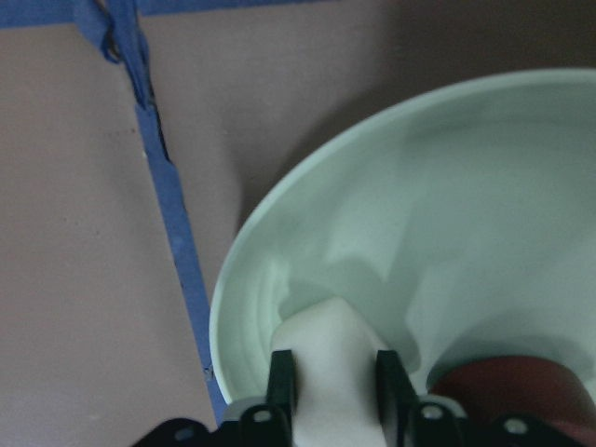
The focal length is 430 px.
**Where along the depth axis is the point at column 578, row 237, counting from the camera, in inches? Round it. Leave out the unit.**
6

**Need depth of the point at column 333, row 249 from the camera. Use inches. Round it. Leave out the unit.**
6

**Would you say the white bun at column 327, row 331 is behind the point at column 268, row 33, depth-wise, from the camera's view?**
Yes.

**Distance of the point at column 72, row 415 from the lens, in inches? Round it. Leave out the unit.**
9

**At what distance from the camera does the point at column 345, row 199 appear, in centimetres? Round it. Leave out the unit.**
14

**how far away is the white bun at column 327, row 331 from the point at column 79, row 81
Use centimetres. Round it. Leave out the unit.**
12

